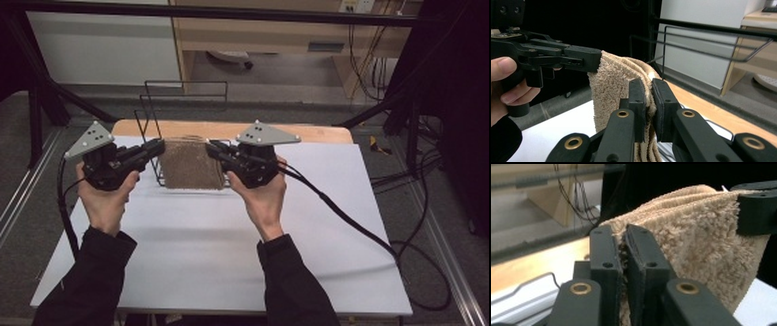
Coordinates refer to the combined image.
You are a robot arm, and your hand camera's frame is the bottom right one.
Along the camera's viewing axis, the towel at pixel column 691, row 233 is 5.3 inches out.
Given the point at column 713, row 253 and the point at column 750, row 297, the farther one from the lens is the point at column 750, row 297.
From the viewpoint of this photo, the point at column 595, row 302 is 2.5 inches away.
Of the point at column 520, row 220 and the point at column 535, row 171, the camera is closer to the point at column 535, row 171.
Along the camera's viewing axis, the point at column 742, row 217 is 6.1 inches out.
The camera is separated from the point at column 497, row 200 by 77.4 inches.
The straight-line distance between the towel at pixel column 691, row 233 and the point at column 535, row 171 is 60.4 inches.
